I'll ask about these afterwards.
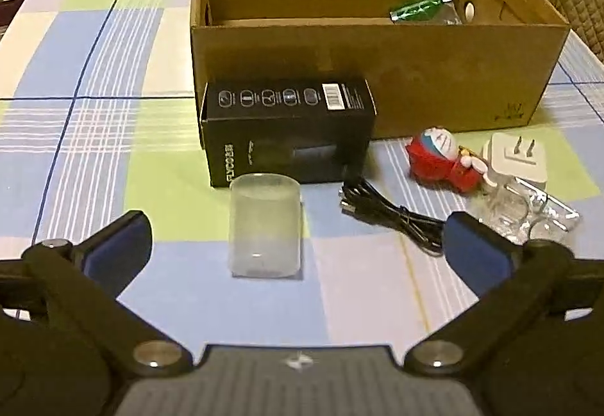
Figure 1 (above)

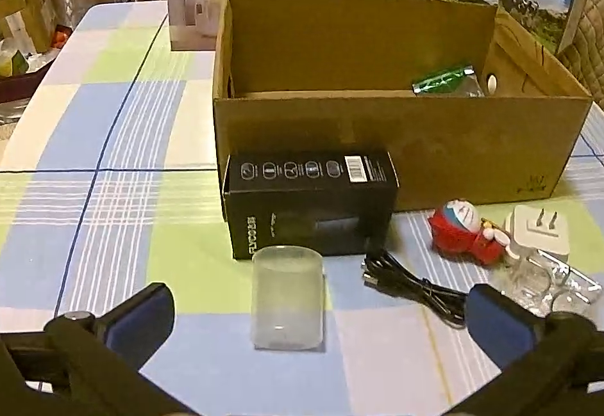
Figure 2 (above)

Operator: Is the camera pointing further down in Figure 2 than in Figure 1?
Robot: no
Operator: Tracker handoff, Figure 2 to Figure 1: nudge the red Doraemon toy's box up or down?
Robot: up
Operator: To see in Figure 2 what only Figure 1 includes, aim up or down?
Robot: down
